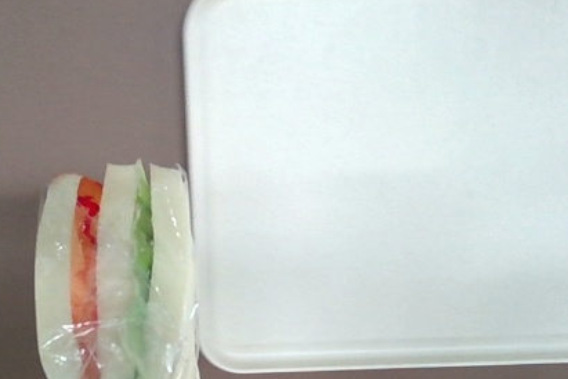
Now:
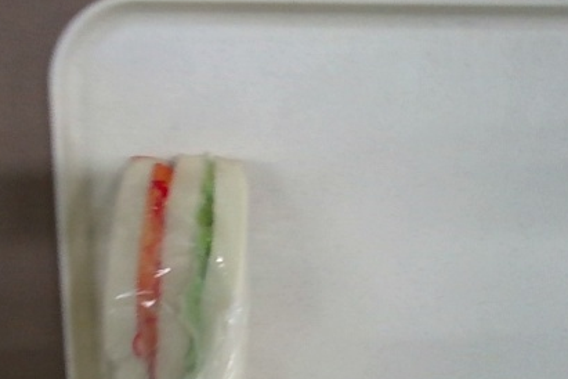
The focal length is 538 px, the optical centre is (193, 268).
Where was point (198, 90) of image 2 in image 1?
[274, 36]
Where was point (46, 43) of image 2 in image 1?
[177, 11]
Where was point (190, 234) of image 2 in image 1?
moved
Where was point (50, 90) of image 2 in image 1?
[180, 41]
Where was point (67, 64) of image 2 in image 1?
[191, 23]
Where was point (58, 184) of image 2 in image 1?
[185, 103]
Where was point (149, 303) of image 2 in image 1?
moved
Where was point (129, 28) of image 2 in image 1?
out of view
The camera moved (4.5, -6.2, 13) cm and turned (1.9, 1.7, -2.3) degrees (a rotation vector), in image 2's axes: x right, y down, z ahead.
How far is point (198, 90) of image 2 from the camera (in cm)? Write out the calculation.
Match in image 1: (274, 36)
Lens distortion: small
With the camera's turn undone = (274, 36) rotated by (-1.9, -1.7, 2.3) degrees = (265, 61)
Parallax in x = 265 - 198 = 67 px
Pixels from centre = 265 - 193 = 72 px
Depth = (focal length * move right - pixels from centre * move ahead) / parallax = (538 * 4.5 - 72 * 13) / 67 = (2421 - 936) / 67 = 1485 / 67 = 22.2 cm
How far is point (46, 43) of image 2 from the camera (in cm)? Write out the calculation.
Match in image 1: (177, 11)
Lens distortion: small
With the camera's turn undone = (177, 11) rotated by (-1.9, -1.7, 2.3) degrees = (171, 32)
Parallax in x = 171 - 46 = 125 px
Pixels from centre = 171 - 193 = -22 px
Depth = (focal length * move right - pixels from centre * move ahead) / parallax = (538 * 4.5 - (-22) * 13) / 125 = (2421 - (-286)) / 125 = 2707 / 125 = 21.7 cm
